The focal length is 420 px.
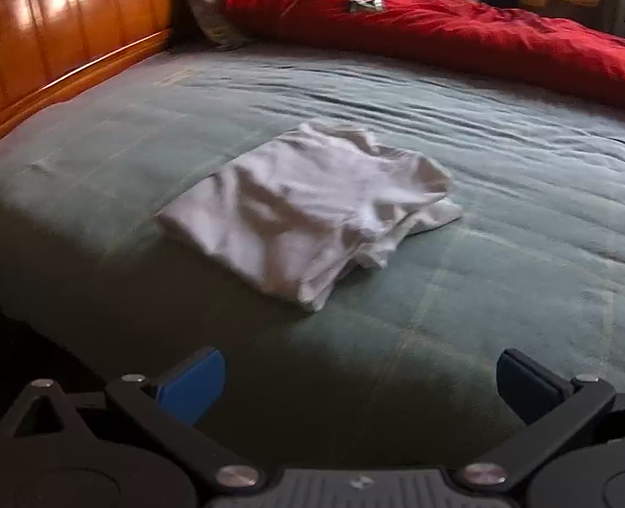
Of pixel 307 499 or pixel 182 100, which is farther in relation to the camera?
pixel 182 100

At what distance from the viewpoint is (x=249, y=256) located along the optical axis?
13.61 inches

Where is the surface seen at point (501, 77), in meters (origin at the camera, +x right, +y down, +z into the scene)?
(0.386, -0.372, 0.750)

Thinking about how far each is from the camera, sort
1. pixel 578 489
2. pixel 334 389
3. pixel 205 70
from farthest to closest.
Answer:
pixel 205 70 > pixel 334 389 > pixel 578 489

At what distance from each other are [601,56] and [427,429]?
855mm

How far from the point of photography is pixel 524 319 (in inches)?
11.59

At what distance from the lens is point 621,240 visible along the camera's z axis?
35.8cm

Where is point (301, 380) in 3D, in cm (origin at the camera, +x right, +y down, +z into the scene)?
(-0.9, 9.2, 29.5)

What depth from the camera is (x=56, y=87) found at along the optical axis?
2.655 feet

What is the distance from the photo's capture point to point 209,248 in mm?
355

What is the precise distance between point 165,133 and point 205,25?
2.130ft

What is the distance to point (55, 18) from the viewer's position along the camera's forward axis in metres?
0.740

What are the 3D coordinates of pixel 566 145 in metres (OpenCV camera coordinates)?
(0.378, -0.165, 0.527)

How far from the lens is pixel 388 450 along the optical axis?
0.270 m

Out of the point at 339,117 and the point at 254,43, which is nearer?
the point at 339,117

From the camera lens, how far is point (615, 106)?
656mm

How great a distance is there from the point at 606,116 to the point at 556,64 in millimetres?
153

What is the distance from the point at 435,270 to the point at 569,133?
437 millimetres

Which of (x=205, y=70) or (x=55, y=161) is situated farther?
(x=205, y=70)

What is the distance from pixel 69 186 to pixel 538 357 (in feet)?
1.863

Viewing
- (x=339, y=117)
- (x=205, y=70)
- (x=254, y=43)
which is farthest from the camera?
(x=254, y=43)

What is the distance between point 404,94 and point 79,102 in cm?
68.2

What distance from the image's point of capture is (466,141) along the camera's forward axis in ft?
1.749
